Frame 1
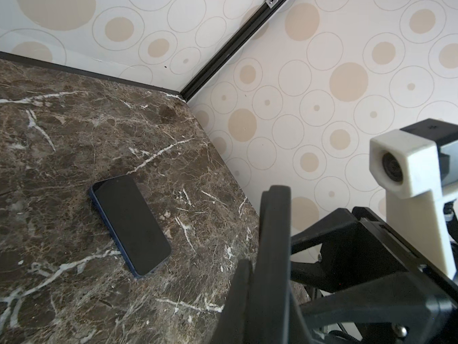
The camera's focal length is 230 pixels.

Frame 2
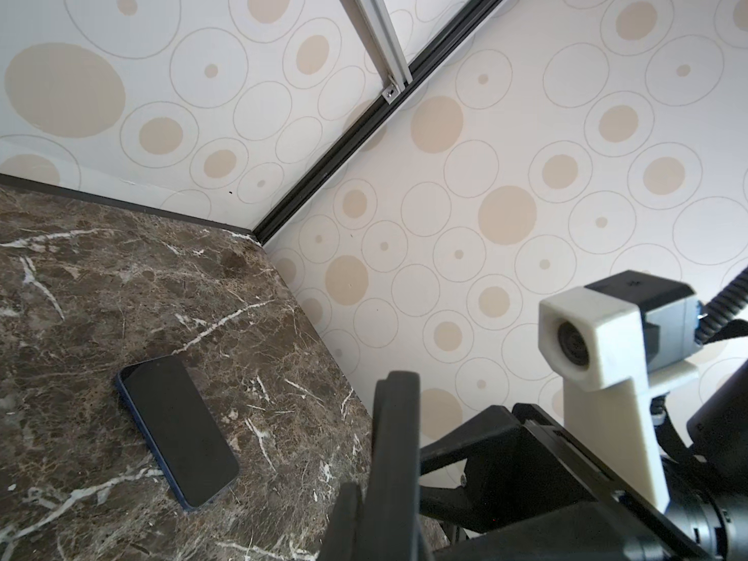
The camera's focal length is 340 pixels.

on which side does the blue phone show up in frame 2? Left.
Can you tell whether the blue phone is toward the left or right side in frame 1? Left.
